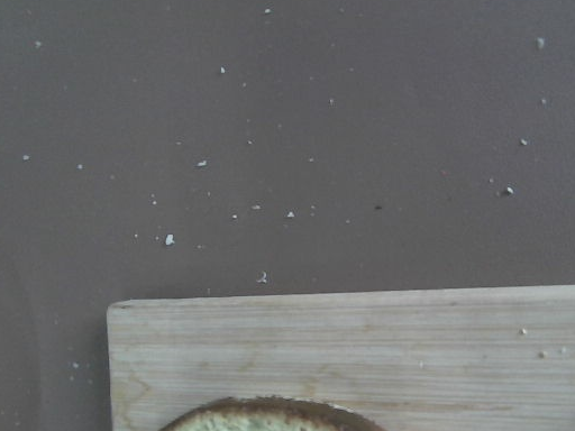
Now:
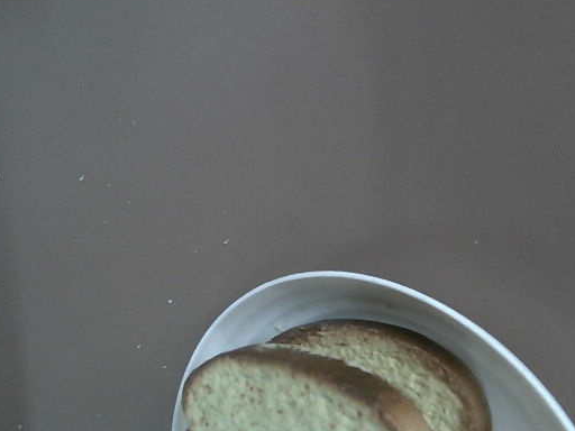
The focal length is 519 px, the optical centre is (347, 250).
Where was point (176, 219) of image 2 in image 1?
out of view
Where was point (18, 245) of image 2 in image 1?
out of view
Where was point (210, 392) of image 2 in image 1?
moved
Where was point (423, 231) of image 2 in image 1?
out of view
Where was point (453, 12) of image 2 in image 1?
out of view
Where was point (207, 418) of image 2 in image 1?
moved
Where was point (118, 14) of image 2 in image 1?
out of view
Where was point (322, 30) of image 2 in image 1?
out of view
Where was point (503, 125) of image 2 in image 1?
out of view
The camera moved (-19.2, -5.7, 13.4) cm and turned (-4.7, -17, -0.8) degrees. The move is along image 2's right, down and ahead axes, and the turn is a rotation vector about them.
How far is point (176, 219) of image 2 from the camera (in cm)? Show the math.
Same point in image 1: out of view, so can't triangulate
Estimated depth ≈ 28.4 cm
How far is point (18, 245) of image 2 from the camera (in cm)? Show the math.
Same point in image 1: out of view, so can't triangulate
Estimated depth ≈ 38.2 cm
